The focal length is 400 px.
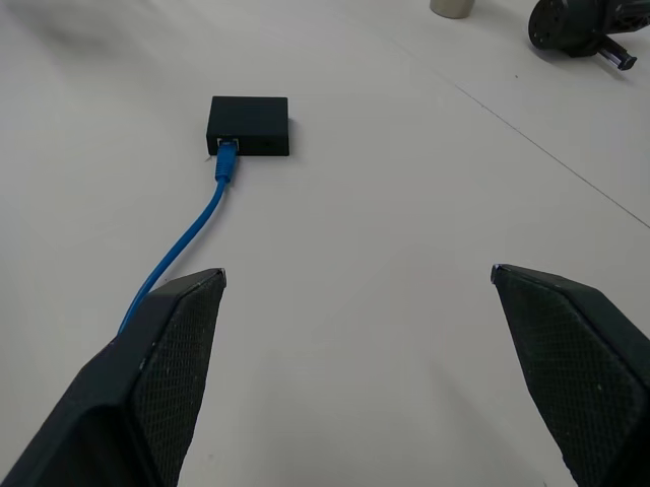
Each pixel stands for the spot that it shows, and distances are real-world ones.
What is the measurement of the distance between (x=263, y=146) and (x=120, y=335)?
217mm

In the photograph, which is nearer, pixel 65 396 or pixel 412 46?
pixel 65 396

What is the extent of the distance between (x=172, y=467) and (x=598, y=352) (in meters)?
0.074

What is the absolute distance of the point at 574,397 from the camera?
0.071 meters

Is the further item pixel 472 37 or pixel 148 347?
pixel 472 37

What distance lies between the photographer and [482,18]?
0.437 metres

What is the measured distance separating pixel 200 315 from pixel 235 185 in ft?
0.607

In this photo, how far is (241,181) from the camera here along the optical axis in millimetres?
263

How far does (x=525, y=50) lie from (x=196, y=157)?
349 millimetres

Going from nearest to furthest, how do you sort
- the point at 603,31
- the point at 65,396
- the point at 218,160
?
1. the point at 65,396
2. the point at 218,160
3. the point at 603,31

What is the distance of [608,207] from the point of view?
0.928ft

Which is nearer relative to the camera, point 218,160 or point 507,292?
point 507,292

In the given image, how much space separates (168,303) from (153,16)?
39.9 cm

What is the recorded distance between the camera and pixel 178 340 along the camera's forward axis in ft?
0.234

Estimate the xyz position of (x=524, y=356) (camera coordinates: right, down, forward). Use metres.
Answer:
(0.046, 0.026, 0.088)

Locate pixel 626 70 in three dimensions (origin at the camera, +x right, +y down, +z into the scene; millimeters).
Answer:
(300, -168, 387)

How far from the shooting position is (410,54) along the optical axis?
1.257 feet

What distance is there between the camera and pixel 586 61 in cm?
39.9

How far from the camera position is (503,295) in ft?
0.325

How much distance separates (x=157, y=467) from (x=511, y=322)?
0.080 m

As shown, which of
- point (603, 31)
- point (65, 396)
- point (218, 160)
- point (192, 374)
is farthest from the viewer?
point (603, 31)

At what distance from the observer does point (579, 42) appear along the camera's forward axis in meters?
0.379

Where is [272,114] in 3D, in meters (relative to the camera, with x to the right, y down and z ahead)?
(-0.031, -0.087, 0.274)
